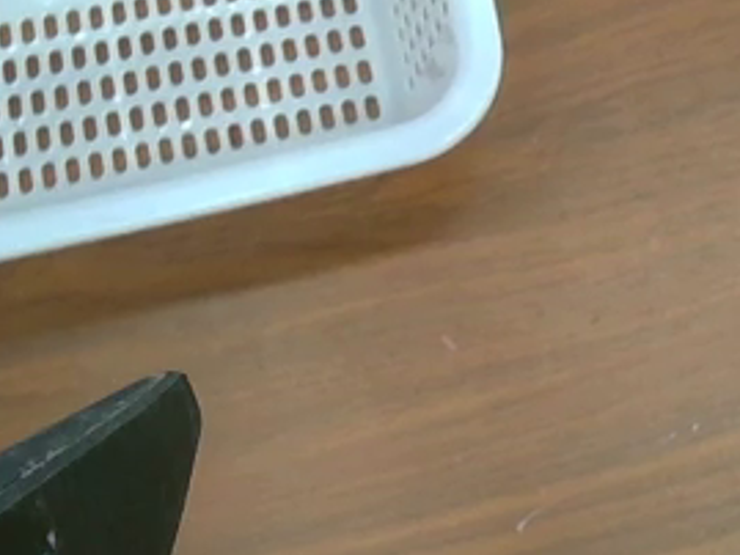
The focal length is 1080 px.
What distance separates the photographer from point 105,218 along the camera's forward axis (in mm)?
358

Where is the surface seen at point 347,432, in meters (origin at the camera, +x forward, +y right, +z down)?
(0.437, -0.007, 0.061)

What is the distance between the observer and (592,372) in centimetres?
42.9

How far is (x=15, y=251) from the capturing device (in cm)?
36.2

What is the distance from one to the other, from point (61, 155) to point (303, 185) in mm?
158

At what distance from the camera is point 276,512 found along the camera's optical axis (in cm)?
43.6

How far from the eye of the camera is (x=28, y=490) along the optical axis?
105mm

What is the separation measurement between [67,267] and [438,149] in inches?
7.33

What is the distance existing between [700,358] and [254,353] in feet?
0.590

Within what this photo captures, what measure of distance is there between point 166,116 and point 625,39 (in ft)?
0.646

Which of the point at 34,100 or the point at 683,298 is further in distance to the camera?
the point at 34,100

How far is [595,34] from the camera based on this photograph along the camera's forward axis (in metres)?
0.450

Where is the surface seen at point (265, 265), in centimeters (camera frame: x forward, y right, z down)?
(45.1, -4.1, -0.5)

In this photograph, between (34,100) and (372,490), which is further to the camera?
(34,100)

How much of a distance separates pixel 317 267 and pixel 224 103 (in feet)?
0.267

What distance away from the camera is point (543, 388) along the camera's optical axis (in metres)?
0.431

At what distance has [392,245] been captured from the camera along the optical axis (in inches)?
17.56

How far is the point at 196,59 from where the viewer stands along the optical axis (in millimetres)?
466

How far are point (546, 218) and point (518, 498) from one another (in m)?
0.114

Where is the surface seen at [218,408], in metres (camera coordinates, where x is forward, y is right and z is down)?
(0.444, -0.058, 0.051)
